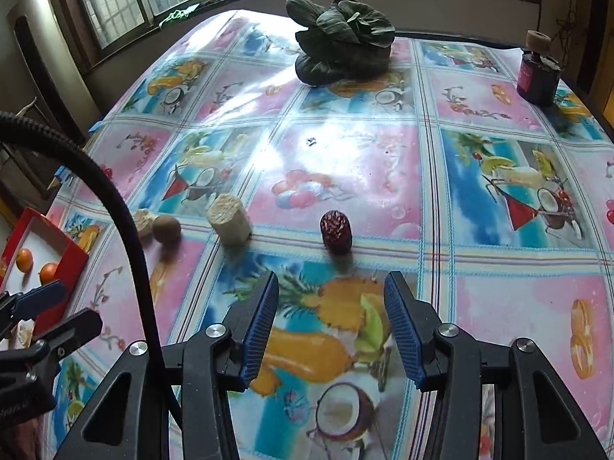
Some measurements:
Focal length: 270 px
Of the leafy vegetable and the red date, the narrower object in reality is the red date.
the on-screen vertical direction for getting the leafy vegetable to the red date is down
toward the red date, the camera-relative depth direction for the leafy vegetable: closer
